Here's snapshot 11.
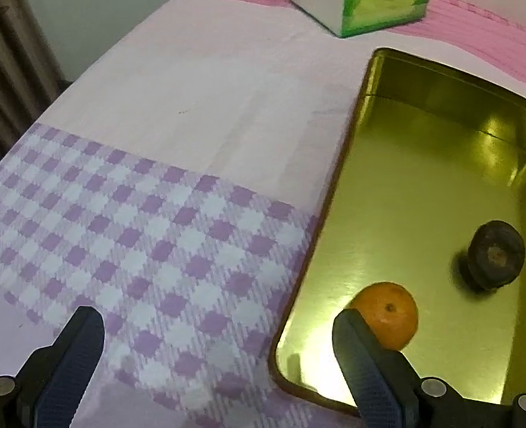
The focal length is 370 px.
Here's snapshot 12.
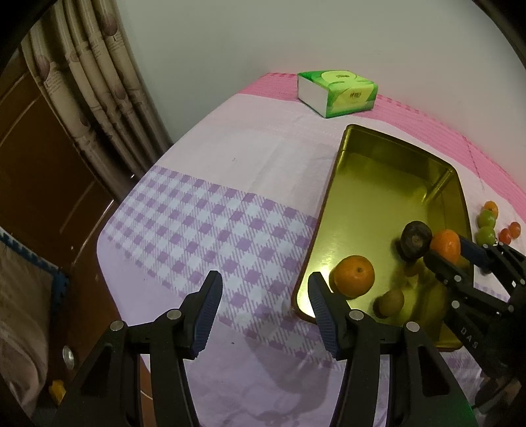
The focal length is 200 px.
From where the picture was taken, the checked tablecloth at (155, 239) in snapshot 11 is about 21 centimeters away.
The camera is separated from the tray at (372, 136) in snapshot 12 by 22 centimeters.
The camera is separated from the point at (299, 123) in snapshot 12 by 30 centimeters.
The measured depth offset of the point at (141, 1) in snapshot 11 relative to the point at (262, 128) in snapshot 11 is 36 centimeters.
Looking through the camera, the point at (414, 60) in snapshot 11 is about 24 centimeters away.
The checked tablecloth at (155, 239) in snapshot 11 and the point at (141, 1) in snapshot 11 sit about 63 centimeters from each other.
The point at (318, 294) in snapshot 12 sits 10 centimeters from the camera.
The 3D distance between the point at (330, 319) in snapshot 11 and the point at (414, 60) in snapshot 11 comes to 19 centimeters.
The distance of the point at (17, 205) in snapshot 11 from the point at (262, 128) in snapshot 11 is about 19 centimeters.
